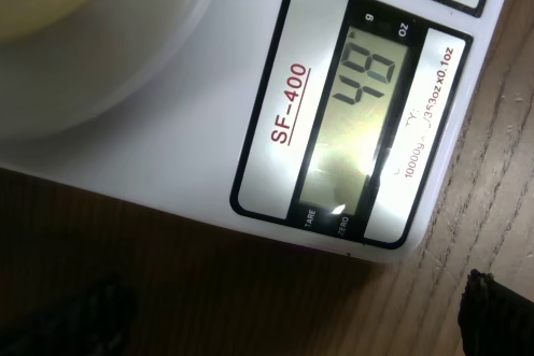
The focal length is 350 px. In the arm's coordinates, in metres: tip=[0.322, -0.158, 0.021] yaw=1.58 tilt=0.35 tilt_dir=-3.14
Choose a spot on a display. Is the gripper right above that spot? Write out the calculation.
Display: at (368, 119)
Spot straight below the gripper: (297, 258)
Gap right in the picture ~ 0.020 m
Gap up in the picture ~ 0.049 m
Picture right, in the arm's axes = (cos(yaw), sin(yaw)) = (cos(1.58), sin(1.58)) = (-0.009, 1.000)
Picture up, in the arm's axes = (-sin(yaw), cos(yaw)) = (-1.000, -0.009)
Move = gap right * picture right + gap up * picture up = 0.020 * (-0.009, 1.000) + 0.049 * (-1.000, -0.009) = (-0.049, 0.020) m
New position = tip + move = (0.322, -0.158) + (-0.049, 0.020) = (0.273, -0.138) m
Distance to move = sqrt((-0.049)**2 + 0.020**2) = 0.053 m
Lined up (within 0.02 m)? 0.053 >= 0.02, so no
